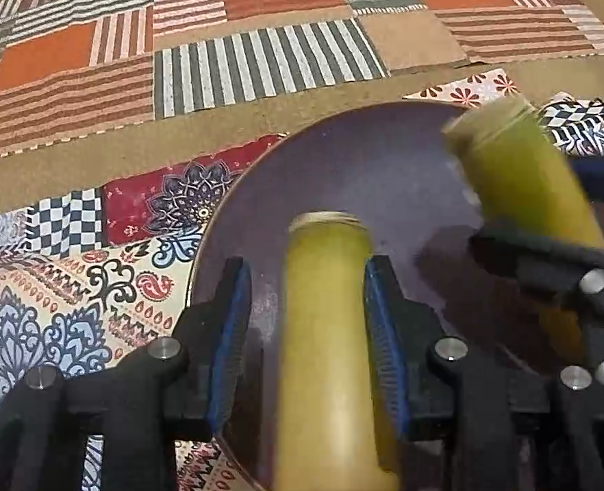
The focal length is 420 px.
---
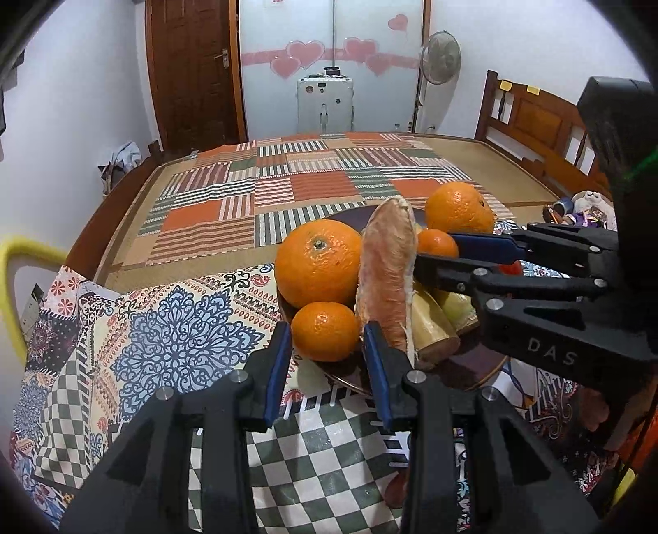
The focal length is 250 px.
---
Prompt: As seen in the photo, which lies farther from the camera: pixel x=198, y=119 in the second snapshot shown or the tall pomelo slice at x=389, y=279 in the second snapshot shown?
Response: pixel x=198, y=119 in the second snapshot shown

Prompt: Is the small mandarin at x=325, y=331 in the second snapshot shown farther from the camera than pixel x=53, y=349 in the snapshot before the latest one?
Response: no

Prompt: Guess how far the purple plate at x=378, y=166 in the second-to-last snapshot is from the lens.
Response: 7 inches

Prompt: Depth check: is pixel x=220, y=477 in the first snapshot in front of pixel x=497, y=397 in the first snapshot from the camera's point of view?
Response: no

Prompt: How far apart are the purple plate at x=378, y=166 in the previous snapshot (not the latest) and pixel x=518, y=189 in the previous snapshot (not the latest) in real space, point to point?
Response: 3 inches

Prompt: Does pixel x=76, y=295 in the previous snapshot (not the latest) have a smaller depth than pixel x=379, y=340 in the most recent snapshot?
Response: no

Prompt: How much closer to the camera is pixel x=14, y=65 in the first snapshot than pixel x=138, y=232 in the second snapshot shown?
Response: 3 inches

